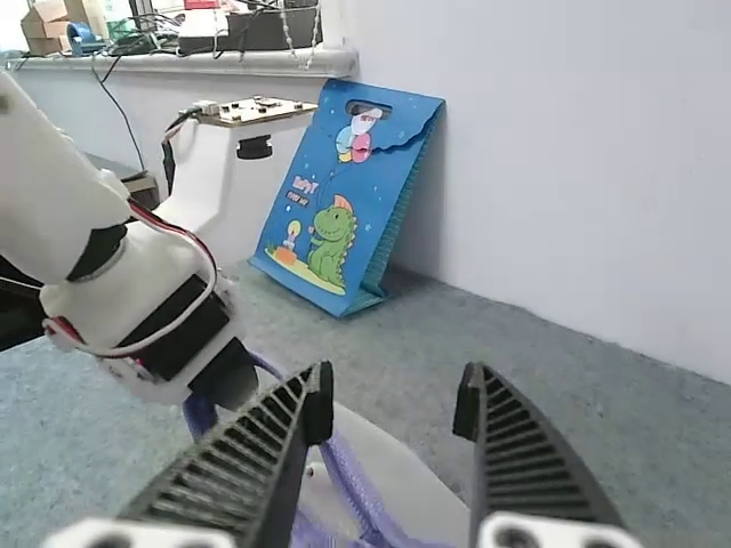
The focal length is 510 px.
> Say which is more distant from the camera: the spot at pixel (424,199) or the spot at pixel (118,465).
The spot at pixel (424,199).
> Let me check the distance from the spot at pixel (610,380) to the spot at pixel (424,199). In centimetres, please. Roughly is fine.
29 cm.
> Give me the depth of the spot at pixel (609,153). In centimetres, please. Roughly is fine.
46 cm.
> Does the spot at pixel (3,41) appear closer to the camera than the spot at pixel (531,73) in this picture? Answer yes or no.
No.
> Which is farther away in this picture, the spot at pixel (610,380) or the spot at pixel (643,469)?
The spot at pixel (610,380).
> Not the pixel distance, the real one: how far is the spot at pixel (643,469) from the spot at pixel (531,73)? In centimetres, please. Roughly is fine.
35 cm.
